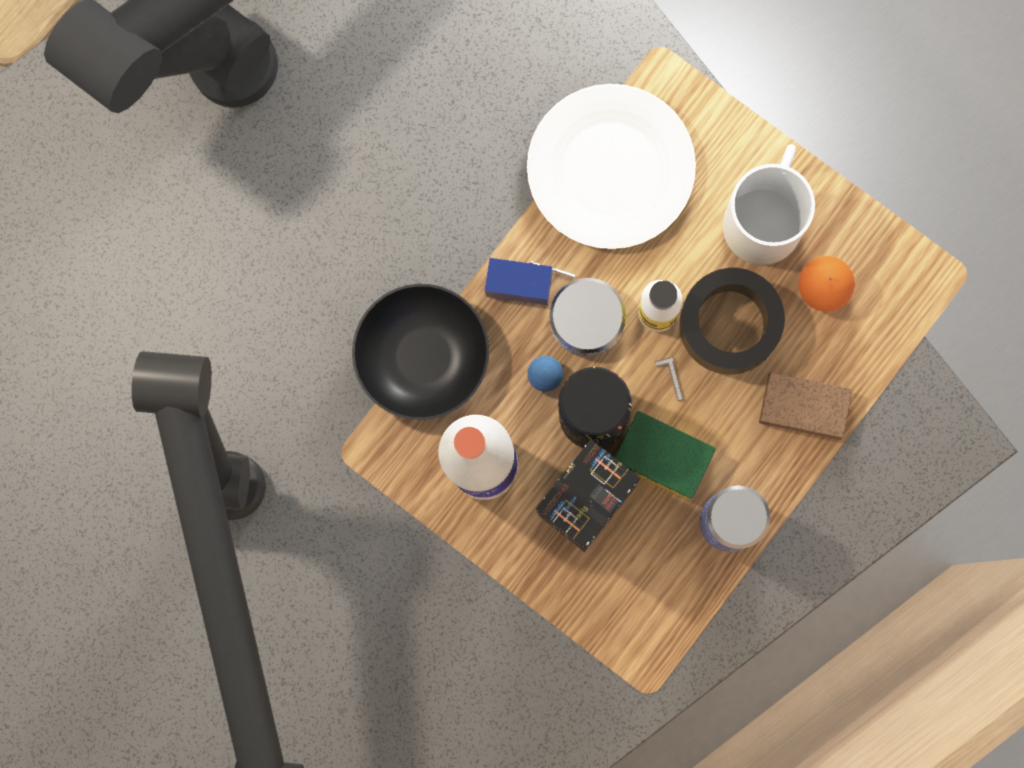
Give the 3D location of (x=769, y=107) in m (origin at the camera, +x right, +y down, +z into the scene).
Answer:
(0.415, -0.445, 2.907)

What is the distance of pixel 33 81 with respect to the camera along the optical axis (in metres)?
2.094

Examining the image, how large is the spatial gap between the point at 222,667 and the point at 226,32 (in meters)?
0.692

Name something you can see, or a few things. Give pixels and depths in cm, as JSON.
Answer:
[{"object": "plate", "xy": [611, 166], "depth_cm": 205.4}, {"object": "box", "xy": [805, 406], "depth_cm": 199.3}]

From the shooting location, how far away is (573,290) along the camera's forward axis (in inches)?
79.02

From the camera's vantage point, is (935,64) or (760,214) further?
(935,64)

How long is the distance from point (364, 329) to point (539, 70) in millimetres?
364

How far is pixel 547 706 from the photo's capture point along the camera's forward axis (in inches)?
78.30

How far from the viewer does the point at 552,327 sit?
6.581 feet

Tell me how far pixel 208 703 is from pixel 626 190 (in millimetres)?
741

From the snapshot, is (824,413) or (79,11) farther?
(824,413)

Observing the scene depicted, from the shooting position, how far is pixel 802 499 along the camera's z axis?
2007mm

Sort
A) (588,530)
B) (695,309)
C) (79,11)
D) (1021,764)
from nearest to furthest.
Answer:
(79,11), (588,530), (695,309), (1021,764)

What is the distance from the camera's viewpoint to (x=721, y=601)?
1995 millimetres

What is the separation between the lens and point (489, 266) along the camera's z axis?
6.593 feet

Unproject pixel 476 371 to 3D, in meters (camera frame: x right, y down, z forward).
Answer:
(-0.040, -0.014, 2.011)

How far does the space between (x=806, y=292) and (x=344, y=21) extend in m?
0.617

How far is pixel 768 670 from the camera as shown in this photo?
279.9 cm
